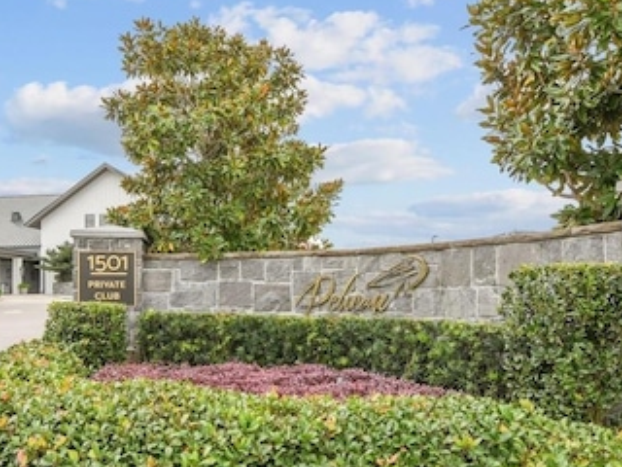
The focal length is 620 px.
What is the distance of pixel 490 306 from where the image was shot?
5813 mm

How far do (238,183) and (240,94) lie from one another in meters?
1.32

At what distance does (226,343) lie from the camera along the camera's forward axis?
21.9 feet

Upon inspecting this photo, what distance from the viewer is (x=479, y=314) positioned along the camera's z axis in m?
5.92

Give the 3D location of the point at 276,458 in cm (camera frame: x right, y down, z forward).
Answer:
(-16, 101, 270)

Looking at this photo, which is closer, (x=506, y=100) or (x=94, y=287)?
(x=506, y=100)

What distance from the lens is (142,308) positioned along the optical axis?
7.67 meters

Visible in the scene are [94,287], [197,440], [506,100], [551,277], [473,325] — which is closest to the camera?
[197,440]

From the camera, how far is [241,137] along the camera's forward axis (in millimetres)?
9071

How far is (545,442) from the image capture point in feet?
9.29

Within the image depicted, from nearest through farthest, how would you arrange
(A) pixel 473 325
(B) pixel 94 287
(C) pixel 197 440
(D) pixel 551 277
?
(C) pixel 197 440
(D) pixel 551 277
(A) pixel 473 325
(B) pixel 94 287

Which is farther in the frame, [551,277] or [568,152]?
[568,152]

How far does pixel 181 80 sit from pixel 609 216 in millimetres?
6383

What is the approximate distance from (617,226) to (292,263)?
11.4 feet

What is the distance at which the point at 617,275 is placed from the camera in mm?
4211

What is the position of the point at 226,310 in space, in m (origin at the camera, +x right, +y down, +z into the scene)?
(-1.05, 0.95, 7.50)

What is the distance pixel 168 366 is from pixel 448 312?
296cm

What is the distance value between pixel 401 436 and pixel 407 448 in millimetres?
60

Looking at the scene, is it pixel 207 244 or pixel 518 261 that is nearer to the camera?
pixel 518 261

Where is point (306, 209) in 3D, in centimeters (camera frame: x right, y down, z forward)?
(-10, -35, 977)

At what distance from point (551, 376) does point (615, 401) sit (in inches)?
16.1

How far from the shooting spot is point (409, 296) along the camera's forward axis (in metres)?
6.50

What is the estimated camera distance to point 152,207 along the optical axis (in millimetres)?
8463
